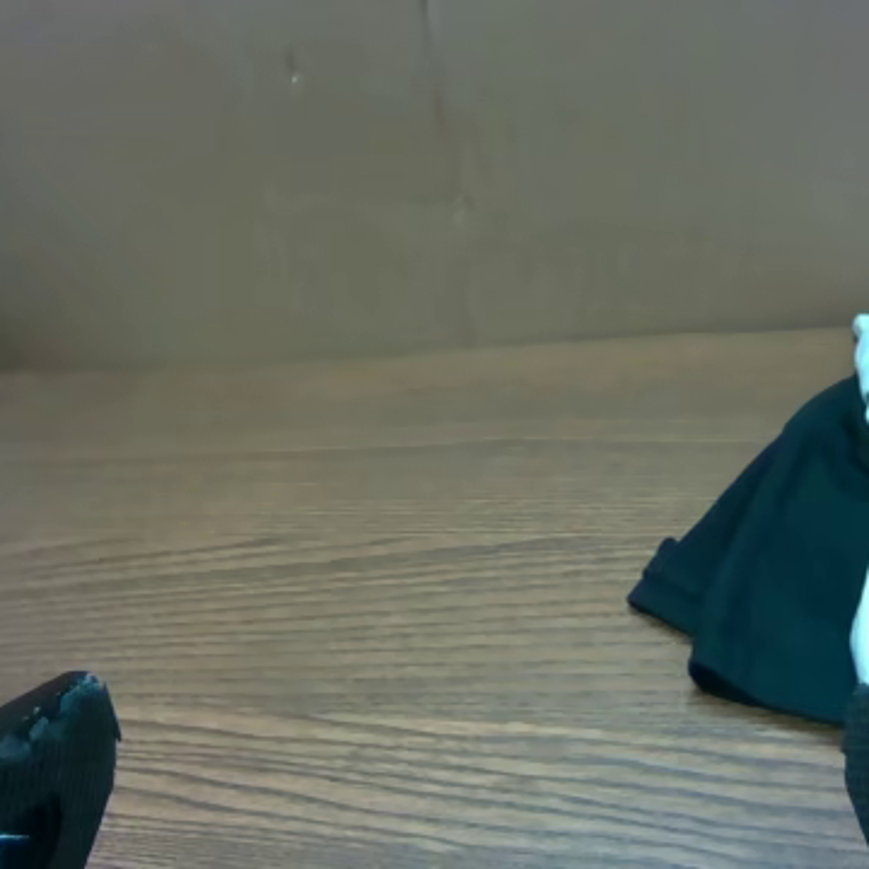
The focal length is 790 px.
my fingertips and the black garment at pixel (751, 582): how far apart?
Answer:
27.2 cm.
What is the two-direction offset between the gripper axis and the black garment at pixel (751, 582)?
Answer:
Right by 11.7 cm, down by 12.9 cm.
